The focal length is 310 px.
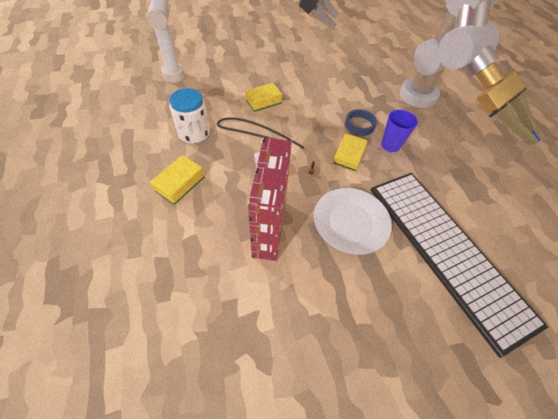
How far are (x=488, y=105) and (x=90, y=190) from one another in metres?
1.011

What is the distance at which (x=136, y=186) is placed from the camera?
0.770 metres

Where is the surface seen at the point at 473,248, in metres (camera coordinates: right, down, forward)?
(0.440, 0.089, 0.694)

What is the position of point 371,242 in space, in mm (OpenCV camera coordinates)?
(210, 75, 698)

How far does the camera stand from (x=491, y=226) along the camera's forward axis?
0.750 metres

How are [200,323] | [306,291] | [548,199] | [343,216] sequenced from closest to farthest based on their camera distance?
[200,323]
[306,291]
[343,216]
[548,199]

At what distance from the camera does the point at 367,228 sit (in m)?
0.727

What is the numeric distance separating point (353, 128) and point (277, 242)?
0.475 metres

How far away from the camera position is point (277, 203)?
50.5 centimetres

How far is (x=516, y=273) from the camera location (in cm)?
68.4

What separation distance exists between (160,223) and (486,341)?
728 millimetres

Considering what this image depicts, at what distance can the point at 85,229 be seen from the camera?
697 mm

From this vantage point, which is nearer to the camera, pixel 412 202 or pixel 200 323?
pixel 200 323

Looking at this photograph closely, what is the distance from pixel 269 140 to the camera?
584 mm

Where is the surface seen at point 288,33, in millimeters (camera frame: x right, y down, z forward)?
(37, -696, 1210)

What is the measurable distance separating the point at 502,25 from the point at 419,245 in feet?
4.127

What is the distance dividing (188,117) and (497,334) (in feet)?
2.717

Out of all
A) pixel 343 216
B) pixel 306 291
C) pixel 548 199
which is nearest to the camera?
pixel 306 291

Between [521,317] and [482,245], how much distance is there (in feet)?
0.555

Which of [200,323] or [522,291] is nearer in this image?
[200,323]

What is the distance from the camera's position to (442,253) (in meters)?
0.684

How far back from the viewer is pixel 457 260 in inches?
26.61

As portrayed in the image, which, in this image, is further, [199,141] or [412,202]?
[199,141]
